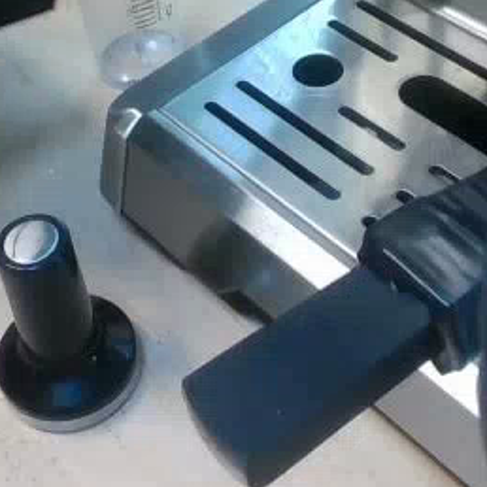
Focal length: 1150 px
Would a block dropped immediately to the image-right of the dark handle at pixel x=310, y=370 crowd the space between the dark handle and the tamper?
no
To give the tamper more sideways clearance from the dark handle, which way should the tamper be slid in the image, left or right?
left
If the arm drove the camera straight at either of the tamper or the dark handle at the same speed, which would leave more time to stop before impact?
the tamper
If the camera focused exactly on the dark handle, would the tamper be blurred because it lies behind the focus or in front of the focus?
behind the focus
